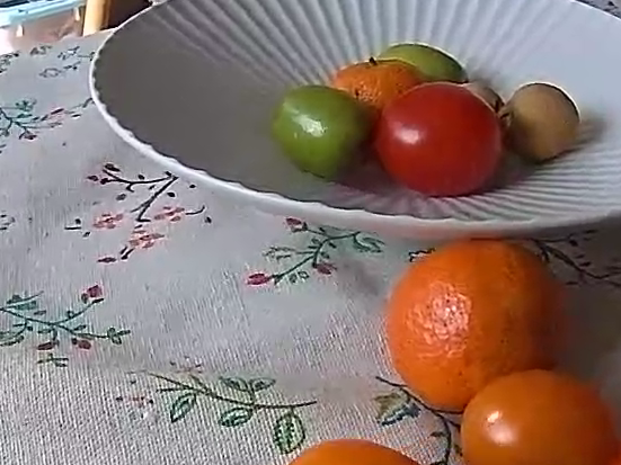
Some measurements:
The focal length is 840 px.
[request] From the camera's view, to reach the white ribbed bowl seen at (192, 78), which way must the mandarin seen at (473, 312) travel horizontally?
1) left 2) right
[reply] 1
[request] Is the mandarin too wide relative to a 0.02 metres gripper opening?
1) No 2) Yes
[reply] 2
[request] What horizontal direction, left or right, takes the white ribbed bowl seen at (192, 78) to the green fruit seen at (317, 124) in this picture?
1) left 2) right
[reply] 2
